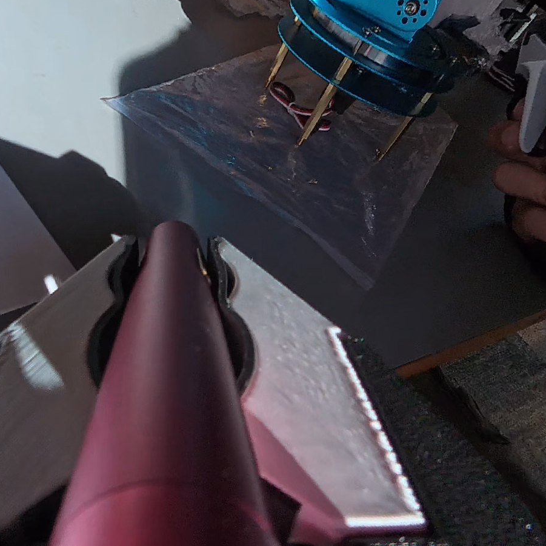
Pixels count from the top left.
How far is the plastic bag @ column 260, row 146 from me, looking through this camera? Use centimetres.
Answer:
The camera is 31.3cm from the plastic bag @ column 260, row 146.
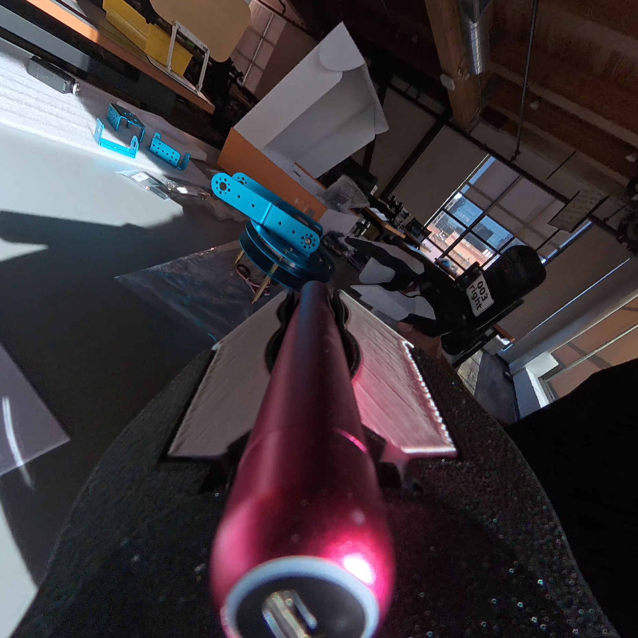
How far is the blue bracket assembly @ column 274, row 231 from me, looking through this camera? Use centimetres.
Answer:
The camera is 30.6cm from the blue bracket assembly @ column 274, row 231.
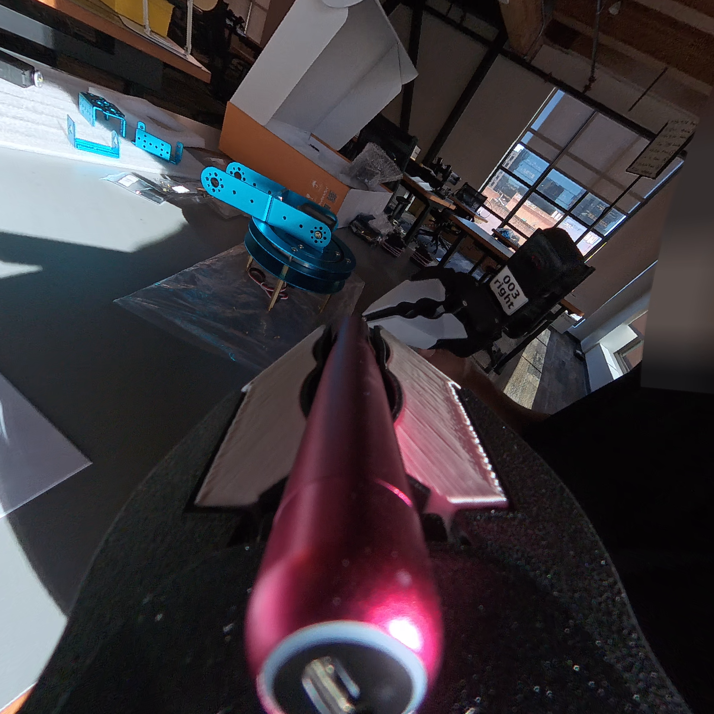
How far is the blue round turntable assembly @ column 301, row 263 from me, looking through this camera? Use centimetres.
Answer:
The camera is 29.9cm from the blue round turntable assembly @ column 301, row 263.
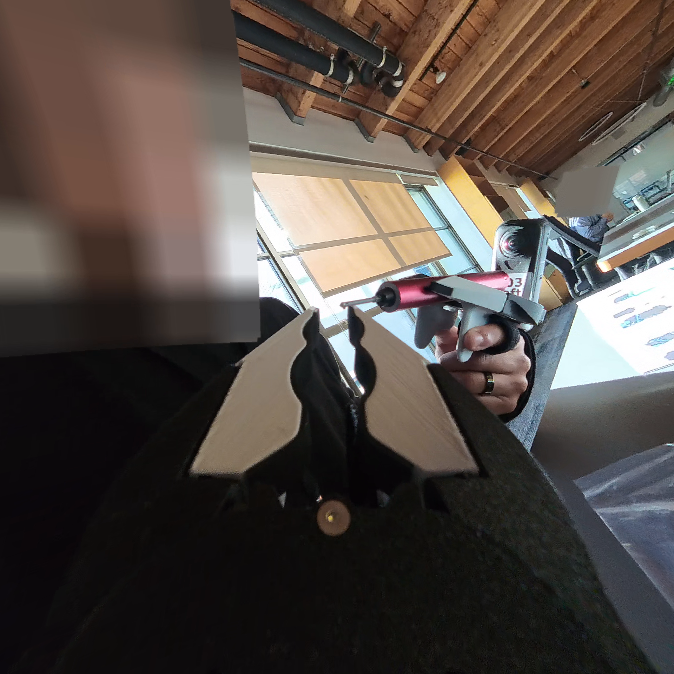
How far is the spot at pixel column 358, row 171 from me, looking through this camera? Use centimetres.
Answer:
The camera is 317.4cm from the spot at pixel column 358, row 171.
